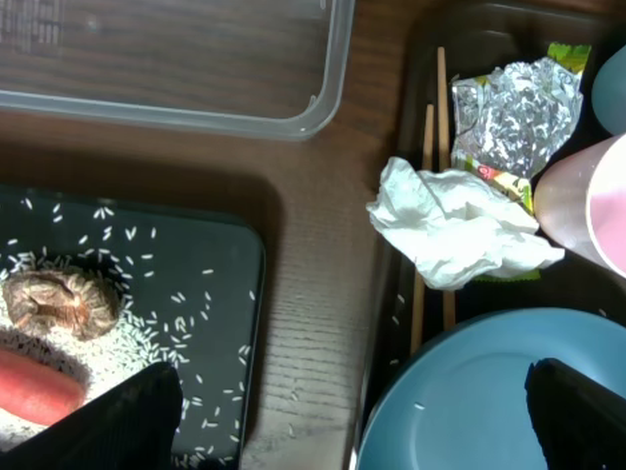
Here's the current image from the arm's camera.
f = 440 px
Given that the black tray at pixel column 206, row 241 won't move, must the white napkin at pixel column 454, row 224 go left or right to reach it?
left
Which horizontal direction does the carrot take toward the white napkin at pixel column 454, row 224 in this image, right or left?
right
For moving the black tray at pixel column 206, row 241 to the carrot, state the direction in the image: up or down.
down
Tell me whether the white napkin at pixel column 454, row 224 needs to go down or up in the image to reach the carrot.
down
